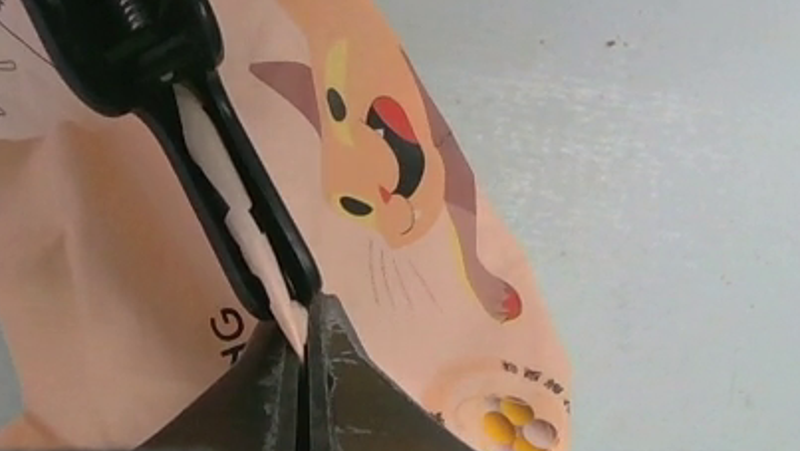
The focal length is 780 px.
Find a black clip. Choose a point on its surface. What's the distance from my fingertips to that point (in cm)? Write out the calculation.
Where the fingertips would meet: pixel (315, 283), depth ≈ 14.9 cm
Black clip: pixel (118, 6), depth ≈ 11.5 cm
Ahead = object depth − fingertip depth = 11.5 − 14.9 = -3.4 cm
Right of the fingertips ≈ -2.9 cm
Down from the fingertips ≈ -4.5 cm
Distance = √(ahead² + right² + down²) = √((-3.4)² + (-2.9)² + (-4.5)²) = 6.3 cm
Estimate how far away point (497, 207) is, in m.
0.29
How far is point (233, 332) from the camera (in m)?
0.14
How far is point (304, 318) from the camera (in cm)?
12.1
